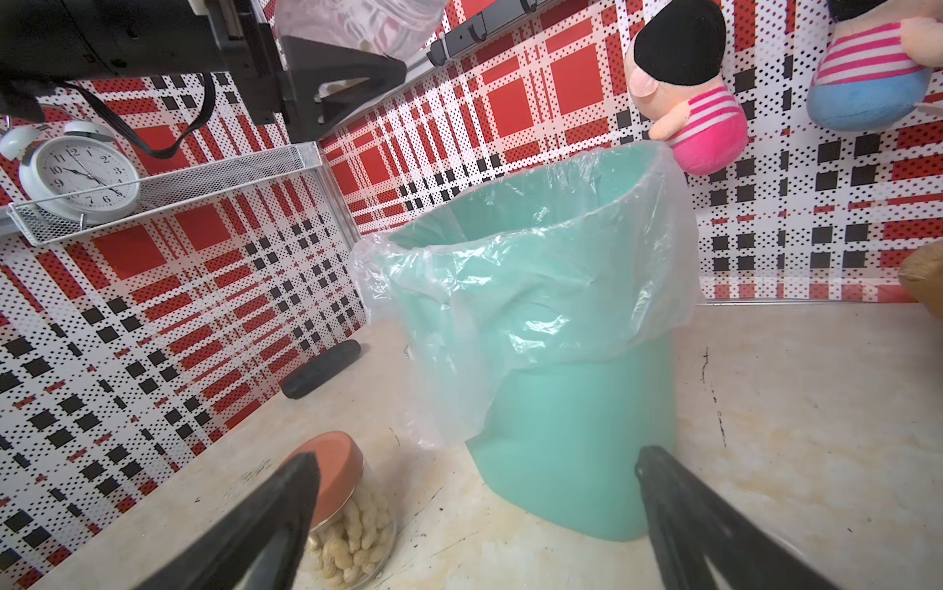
Which way in the image should the gripper move, vertically, to close in on the jar? Reply with up or down.
Down

Direction check: does moving the teal bin near (538, 287) to the brown lid mean going left or right in the image?
Left

The teal bin near (538, 287) is the target. Which way does the jar have to move in the image to reach it, right or left?
Right

If we drive the gripper forward 20cm, do the fingertips go past the point where they'd be even with the brown lid? Yes or no?
Yes

Relative to the photo, should the brown lid be pushed down or up so it arrives at the teal bin near (538, 287)?
Up

Hey, can you tell me whether the teal bin near (538, 287) is closer to the camera or farther from it than the brown lid?
Closer

